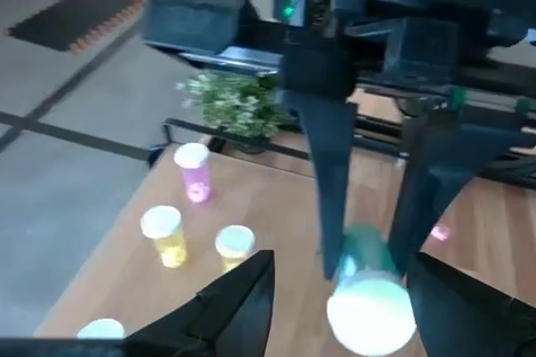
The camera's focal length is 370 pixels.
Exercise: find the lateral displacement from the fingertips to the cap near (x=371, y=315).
right 0.009 meters
